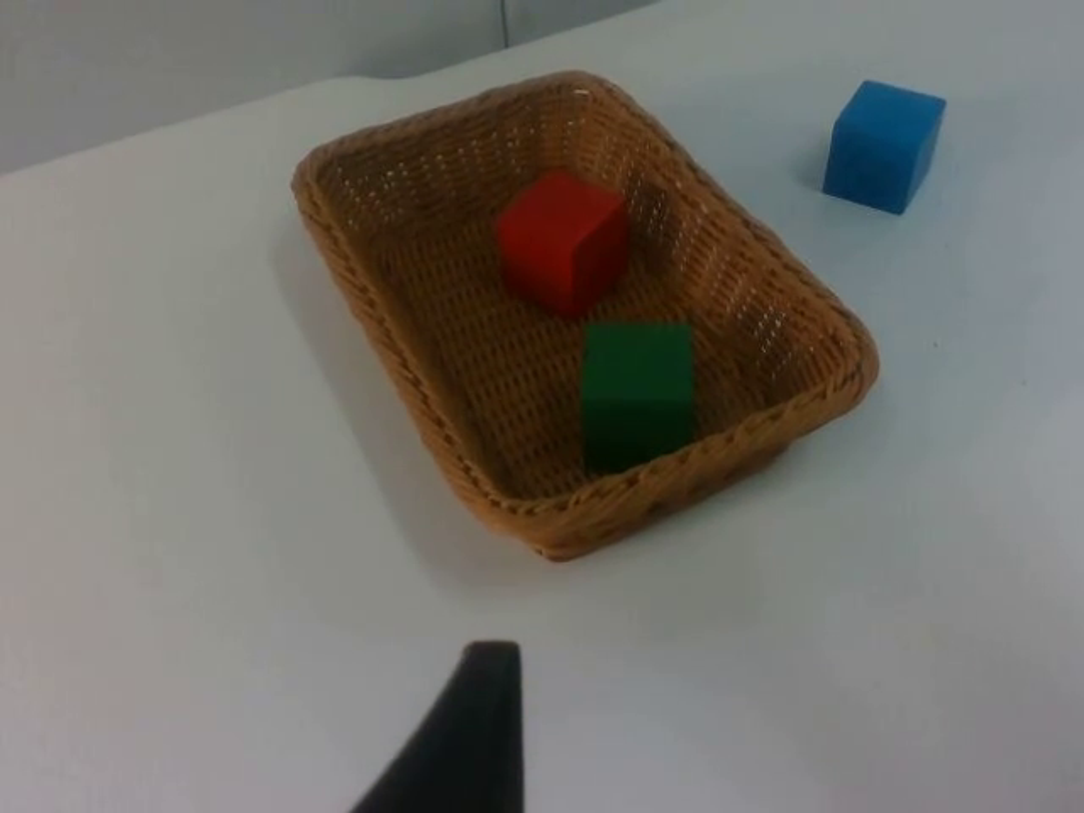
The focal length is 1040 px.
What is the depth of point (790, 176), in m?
0.639
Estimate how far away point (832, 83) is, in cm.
70.3
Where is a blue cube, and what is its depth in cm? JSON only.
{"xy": [884, 146], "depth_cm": 58.1}
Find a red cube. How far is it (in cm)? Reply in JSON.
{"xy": [561, 241], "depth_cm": 51.6}
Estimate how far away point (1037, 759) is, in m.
0.400
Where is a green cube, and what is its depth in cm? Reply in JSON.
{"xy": [639, 392], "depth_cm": 44.4}
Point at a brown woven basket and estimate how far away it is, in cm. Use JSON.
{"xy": [678, 490], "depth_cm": 44.2}
